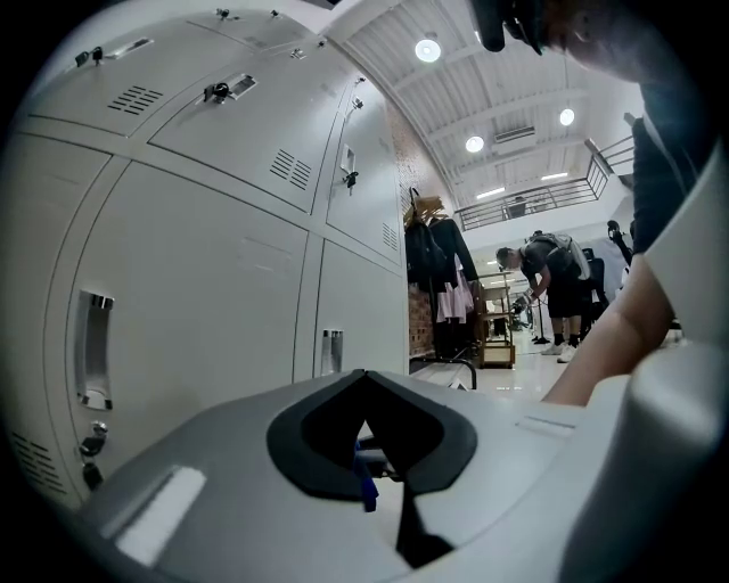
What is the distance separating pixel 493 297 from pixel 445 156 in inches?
132.14

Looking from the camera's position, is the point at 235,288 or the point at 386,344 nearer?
the point at 235,288

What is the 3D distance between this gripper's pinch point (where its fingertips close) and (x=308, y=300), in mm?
159

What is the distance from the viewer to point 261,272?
0.191 m

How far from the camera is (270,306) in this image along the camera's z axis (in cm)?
19.4

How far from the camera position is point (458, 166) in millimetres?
3005

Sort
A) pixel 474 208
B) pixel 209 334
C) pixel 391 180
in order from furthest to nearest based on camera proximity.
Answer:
pixel 474 208, pixel 391 180, pixel 209 334

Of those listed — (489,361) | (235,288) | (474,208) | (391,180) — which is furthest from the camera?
(474,208)

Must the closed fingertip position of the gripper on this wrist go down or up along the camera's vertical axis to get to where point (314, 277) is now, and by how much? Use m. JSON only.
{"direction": "up", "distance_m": 0.072}

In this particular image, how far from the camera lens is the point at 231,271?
0.538ft

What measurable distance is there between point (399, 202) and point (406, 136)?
2774 mm

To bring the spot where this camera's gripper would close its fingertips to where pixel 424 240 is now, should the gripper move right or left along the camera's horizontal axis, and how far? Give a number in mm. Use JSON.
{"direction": "right", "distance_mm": 348}

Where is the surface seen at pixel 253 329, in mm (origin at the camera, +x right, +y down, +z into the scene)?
(-128, 46, 174)

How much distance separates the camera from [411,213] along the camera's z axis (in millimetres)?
1144

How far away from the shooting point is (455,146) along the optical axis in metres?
2.723

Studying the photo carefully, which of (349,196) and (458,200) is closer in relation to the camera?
(349,196)

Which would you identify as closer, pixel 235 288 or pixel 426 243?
pixel 235 288

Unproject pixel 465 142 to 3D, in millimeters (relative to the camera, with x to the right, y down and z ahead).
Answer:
(2072, -3045, 2604)

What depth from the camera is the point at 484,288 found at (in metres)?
1.396

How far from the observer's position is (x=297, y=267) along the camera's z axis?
0.232 metres

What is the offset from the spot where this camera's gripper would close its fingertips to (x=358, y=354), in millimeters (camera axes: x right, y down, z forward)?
(-20, 63, 185)

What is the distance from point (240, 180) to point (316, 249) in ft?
0.482

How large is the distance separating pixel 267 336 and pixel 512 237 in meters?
3.671

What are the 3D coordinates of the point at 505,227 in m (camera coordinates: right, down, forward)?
(2.608, -1.169, 2.578)

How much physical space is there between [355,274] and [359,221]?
0.408 feet

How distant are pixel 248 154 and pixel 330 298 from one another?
0.838ft

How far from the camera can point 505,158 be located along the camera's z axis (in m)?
2.545
